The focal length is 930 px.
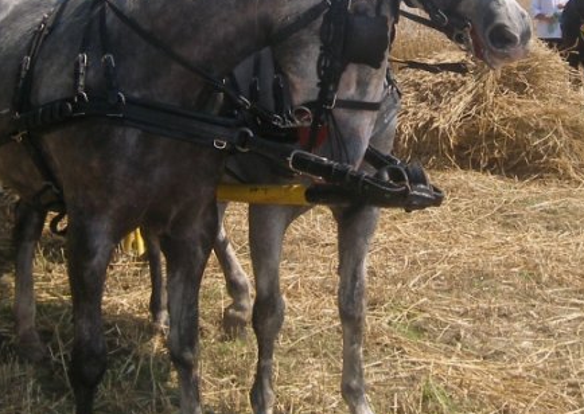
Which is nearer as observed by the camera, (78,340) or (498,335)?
(78,340)

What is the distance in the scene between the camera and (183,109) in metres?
3.08

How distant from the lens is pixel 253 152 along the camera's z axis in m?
3.32

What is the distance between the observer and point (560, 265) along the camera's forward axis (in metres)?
6.19

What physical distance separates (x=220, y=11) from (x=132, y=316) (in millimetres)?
2586

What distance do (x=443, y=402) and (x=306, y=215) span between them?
3323mm

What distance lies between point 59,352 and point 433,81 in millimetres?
5773

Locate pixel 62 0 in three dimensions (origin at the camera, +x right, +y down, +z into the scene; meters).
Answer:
(-0.90, -0.81, 3.63)

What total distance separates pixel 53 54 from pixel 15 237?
1692 millimetres

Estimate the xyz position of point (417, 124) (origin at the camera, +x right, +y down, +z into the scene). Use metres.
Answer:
(1.23, -0.81, 9.10)

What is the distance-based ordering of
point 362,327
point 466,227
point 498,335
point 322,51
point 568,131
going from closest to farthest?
point 322,51
point 362,327
point 498,335
point 466,227
point 568,131

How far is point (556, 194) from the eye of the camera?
826 centimetres

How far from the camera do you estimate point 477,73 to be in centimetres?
894

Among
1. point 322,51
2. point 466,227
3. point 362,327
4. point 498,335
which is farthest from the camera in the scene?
point 466,227

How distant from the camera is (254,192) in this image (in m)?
3.52

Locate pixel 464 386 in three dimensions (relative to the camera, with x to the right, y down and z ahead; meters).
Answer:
(0.79, 0.82, 4.34)

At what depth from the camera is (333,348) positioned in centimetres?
479

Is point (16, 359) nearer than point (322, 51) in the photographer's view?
No

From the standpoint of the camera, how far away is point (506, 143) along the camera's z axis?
897 centimetres

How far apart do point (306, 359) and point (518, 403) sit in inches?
41.8

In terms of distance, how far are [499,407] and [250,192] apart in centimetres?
154

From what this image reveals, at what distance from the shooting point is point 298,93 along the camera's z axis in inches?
124

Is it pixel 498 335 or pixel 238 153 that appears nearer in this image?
pixel 238 153
